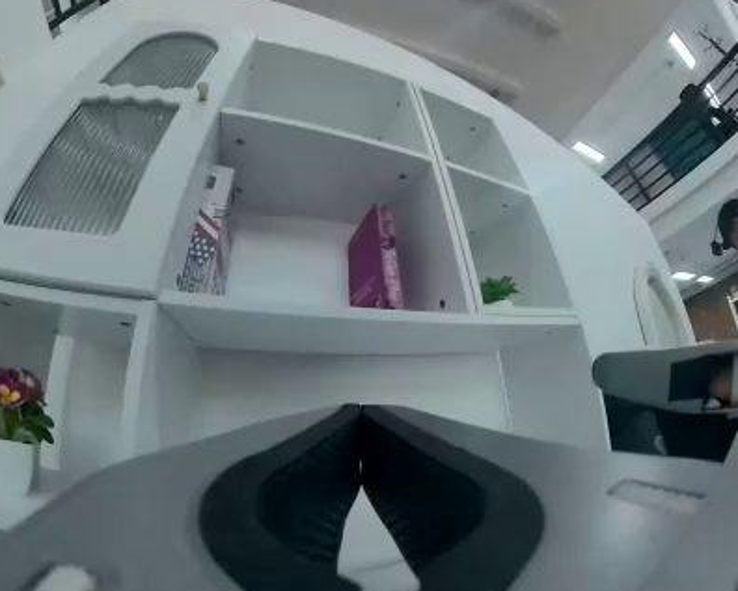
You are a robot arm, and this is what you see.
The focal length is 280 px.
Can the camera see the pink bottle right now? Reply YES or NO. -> NO
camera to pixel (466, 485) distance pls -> about 0.062 meters
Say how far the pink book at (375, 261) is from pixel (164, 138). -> about 0.380 meters
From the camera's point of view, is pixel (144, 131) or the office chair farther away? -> I don't see the office chair anywhere in the frame.
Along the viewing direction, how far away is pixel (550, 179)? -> about 1.209 meters
